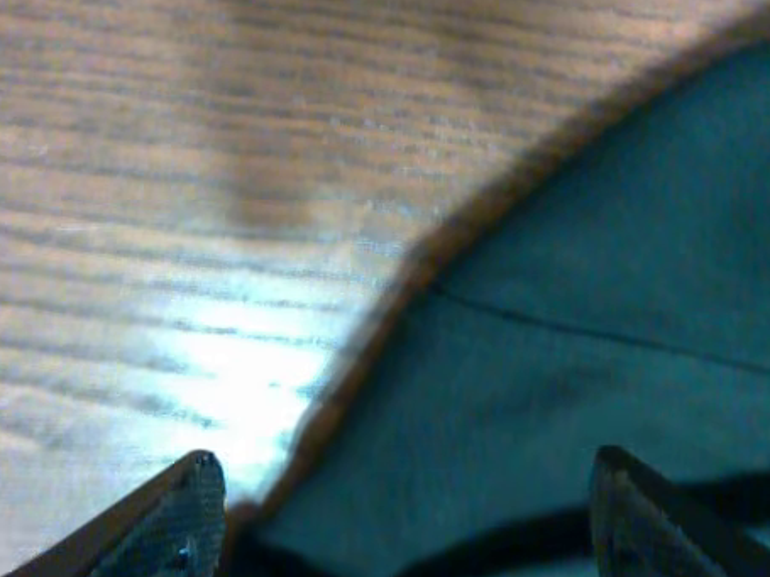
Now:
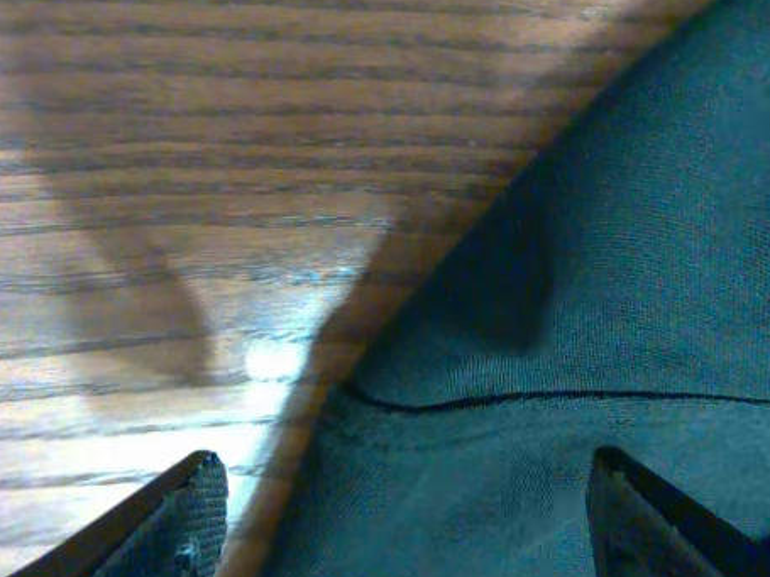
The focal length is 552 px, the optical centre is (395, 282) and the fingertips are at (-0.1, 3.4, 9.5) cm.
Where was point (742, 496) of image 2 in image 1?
[696, 437]
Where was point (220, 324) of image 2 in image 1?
[348, 234]
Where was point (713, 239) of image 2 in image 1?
[688, 227]
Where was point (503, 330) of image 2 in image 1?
[541, 270]
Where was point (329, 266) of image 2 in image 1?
[426, 207]
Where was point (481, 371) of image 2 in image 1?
[522, 294]
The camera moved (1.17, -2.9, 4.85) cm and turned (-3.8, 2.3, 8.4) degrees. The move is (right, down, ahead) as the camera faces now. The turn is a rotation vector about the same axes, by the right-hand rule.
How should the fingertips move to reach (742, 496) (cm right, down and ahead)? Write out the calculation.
Match in image 1: (696, 437)
Lens distortion: small
With the camera's turn undone = (696, 437) rotated by (3.8, -2.3, -8.4) degrees = (680, 353)
Shift in y = 353 - 496 = -143 px
Pixels from centre = 353 - 282 = 71 px
Depth = (focal length × move down - pixels from centre × move ahead) / shift = (552 × (-2.9) - 71 × 4.85) / (-143) = (-1600.8 - 344.35) / (-143) = -1945.15 / (-143) = 13.6 cm
Right of the camera ≈ 8.7 cm
Down from the camera ≈ 5.4 cm
Offset = (right, down, depth) - fingertips = (8.7, 5.4, 13.6) - (-0.1, 3.4, 9.5) = (8.8, 2.0, 4.1) cm
Between the fingers? no
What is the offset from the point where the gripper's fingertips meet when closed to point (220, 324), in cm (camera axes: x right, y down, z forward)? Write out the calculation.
Match in image 1: (348, 234)
Lens distortion: small
With the camera's turn undone = (348, 234) rotated by (3.8, -2.3, -8.4) degrees = (316, 206)
Shift in y = 206 - 324 = -118 px
Pixels from centre = 206 - 282 = -76 px
Depth = (focal length × move down - pixels from centre × move ahead) / shift = (552 × (-2.9) - (-76) × 4.85) / (-118) = (-1600.8 - (-368.6)) / (-118) = -1232.2 / (-118) = 10.4 cm
Right of the camera = (x - centre x) × depth / focal length = (220 - 395) × 10.4 / 552 = -3.3 cm
Down from the camera = (y - centre y) × depth / focal length = (324 - 282) × 10.4 / 552 = 0.8 cm
Offset = (right, down, depth) - fingertips = (-3.3, 0.8, 10.4) - (-0.1, 3.4, 9.5) = (-3.2, -2.6, 0.9) cm
Between the fingers? no
